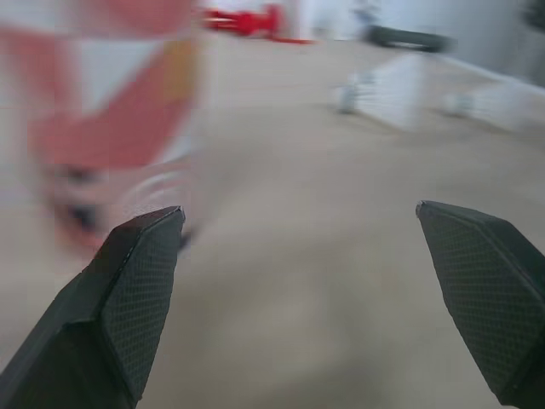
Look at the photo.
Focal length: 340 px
1. Report the depth value at the surface at <515, 277>. I need it in cm. Tell me briefly.
The camera is 6 centimeters from the surface at <515, 277>.
2. Is it the surface at <168, 136> or the surface at <465, 242> that's farther from the camera? Tell me briefly.
The surface at <168, 136> is deeper.
3. Verify: the surface at <162, 213> has smaller depth from the camera than the surface at <519, 283>.
No
4. Straight-line distance, the surface at <515, 277> to the surface at <147, 31>? I need it in cm. Tell me briefly.
Roughly 12 centimeters.
5. Find the distance between the surface at <519, 283> and the surface at <465, 242>. I need it in cm. Tell me briefly.
They're about 2 centimeters apart.
6. How far is the surface at <168, 136> from the surface at <162, 213>? I need it in cm. Tell me briefly.
Somewhere around 5 centimeters.
7. Estimate the distance from the camera to the surface at <445, 290>. I need it in cm. Tell me briefly.
About 9 centimeters from the camera.
